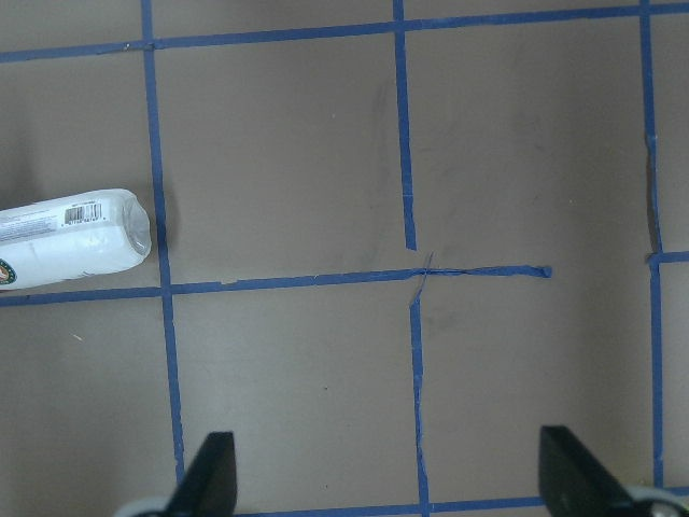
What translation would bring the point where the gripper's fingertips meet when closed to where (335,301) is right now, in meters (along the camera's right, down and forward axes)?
(-0.023, -0.018, 0.335)

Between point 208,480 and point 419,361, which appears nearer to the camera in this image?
point 208,480

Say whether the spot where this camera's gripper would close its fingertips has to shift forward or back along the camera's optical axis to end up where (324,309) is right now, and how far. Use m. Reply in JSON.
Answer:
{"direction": "forward", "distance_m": 0.336}

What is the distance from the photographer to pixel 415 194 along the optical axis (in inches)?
19.23

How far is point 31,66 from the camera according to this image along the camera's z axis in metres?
0.485

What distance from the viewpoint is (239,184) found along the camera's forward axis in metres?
0.490

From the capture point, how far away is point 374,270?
0.493m

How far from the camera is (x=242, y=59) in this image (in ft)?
1.583

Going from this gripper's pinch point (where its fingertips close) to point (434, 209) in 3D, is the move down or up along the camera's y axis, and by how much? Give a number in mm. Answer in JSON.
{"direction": "up", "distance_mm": 108}

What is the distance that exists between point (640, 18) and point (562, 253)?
0.773 ft

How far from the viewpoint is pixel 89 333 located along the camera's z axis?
19.70 inches

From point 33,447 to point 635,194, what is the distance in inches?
25.71

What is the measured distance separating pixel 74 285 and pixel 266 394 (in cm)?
22.0

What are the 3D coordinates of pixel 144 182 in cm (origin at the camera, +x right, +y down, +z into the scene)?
(-19.8, -7.7, 49.1)

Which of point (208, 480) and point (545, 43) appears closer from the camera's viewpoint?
point (208, 480)

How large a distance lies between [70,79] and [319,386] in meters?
0.388

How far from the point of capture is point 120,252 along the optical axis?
442 millimetres

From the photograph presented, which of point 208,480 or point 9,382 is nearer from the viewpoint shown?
point 208,480

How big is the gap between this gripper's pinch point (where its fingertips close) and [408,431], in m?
0.363

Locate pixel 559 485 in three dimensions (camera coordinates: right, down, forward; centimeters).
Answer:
(5.6, 5.9, 13.2)

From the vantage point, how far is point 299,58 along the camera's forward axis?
0.482 meters

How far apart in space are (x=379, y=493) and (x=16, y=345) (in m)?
0.396

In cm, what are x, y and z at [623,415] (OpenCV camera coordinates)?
(27.8, 15.5, 49.8)

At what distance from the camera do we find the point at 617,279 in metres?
0.491

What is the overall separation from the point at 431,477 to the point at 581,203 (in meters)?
0.311
